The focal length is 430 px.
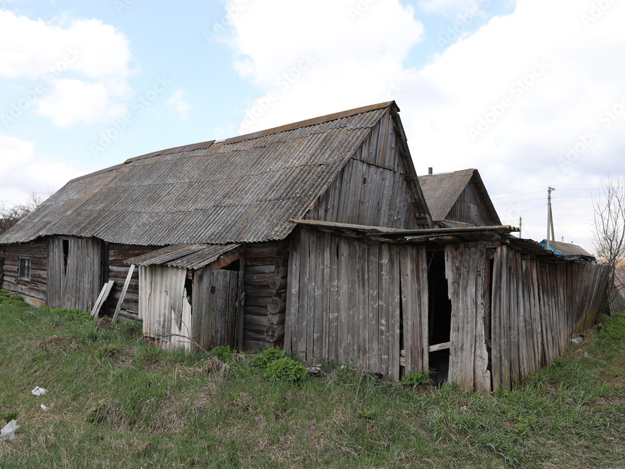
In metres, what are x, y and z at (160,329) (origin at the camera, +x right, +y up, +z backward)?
(-2.96, -1.85, -8.49)

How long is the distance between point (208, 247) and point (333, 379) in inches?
154

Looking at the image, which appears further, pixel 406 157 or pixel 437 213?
pixel 437 213

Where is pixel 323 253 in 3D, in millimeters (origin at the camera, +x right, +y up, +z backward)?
(191, -341, -7850)

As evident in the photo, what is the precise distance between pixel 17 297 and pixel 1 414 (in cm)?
1263

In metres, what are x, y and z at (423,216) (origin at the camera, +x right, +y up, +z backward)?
(3.15, 0.52, -12.29)

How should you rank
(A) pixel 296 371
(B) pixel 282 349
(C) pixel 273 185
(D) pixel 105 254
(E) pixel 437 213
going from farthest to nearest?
(E) pixel 437 213
(D) pixel 105 254
(C) pixel 273 185
(B) pixel 282 349
(A) pixel 296 371

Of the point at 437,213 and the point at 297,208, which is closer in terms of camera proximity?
the point at 297,208

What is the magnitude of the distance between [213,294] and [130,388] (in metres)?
2.23

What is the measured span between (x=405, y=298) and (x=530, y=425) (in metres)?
2.32

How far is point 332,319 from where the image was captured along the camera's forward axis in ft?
24.9

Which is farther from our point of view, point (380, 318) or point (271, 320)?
point (271, 320)

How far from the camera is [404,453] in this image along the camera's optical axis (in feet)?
15.3

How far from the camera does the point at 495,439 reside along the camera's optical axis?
16.1ft

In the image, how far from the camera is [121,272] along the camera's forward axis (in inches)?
464

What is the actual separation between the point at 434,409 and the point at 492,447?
896 millimetres

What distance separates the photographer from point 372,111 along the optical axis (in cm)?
1062

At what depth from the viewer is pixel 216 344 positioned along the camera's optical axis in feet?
26.8

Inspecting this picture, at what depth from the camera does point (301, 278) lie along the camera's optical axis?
813cm

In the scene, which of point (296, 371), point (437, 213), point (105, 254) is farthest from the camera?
point (437, 213)

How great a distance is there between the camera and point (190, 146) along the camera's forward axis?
15.5 m

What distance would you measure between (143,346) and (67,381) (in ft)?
5.13

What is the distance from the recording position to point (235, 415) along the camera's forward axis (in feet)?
18.3
